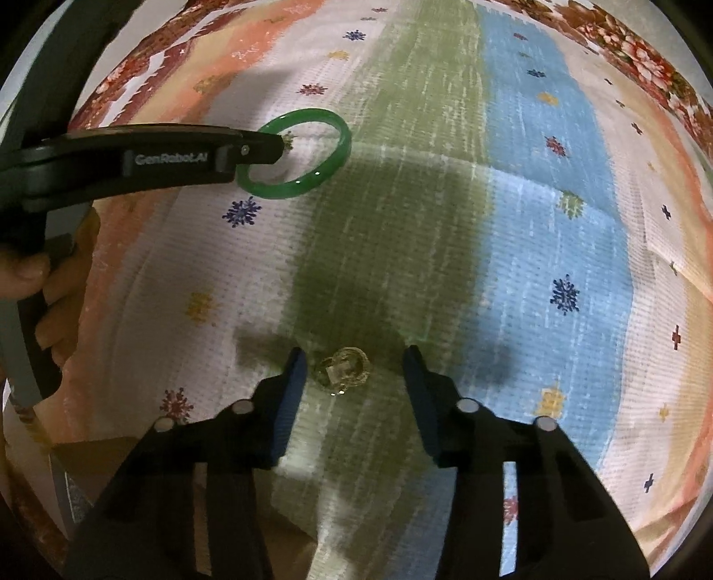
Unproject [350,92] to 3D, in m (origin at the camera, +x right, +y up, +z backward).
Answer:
(-0.005, 0.145, -0.165)

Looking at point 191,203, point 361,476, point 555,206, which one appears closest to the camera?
point 361,476

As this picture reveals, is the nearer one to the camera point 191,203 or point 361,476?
point 361,476

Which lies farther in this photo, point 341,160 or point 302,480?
point 341,160

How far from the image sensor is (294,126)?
0.159 m

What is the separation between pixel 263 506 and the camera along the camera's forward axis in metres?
0.105

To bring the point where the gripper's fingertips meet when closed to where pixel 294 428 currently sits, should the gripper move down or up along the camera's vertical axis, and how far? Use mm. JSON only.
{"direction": "down", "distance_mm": 30}

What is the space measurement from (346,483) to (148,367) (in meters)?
0.130

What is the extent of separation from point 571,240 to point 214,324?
20.7cm

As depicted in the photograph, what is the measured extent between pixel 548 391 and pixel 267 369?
0.141m

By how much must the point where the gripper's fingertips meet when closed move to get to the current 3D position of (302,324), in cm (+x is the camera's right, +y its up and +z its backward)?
(-2.6, 2.0, 0.3)

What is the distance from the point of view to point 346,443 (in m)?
0.111

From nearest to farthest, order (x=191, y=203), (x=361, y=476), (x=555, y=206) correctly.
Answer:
(x=361, y=476) → (x=555, y=206) → (x=191, y=203)

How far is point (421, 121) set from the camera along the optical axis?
15.2cm

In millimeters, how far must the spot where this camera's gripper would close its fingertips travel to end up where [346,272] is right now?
45

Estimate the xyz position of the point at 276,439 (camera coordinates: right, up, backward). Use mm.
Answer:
(-24, -44, -69)

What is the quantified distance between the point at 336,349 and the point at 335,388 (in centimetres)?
1.8

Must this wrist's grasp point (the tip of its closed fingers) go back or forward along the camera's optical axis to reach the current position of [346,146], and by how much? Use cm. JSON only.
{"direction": "forward", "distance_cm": 2.0}

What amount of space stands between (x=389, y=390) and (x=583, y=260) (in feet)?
0.439

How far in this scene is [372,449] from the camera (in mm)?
110

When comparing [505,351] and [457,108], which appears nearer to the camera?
[505,351]

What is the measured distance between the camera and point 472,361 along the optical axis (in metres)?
0.115

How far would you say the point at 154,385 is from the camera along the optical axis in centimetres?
12.2

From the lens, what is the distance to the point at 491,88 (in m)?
0.158

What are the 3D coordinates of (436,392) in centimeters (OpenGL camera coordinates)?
(2.6, -3.4, -8.3)

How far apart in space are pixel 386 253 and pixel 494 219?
63 millimetres

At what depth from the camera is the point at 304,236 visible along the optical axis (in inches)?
5.39
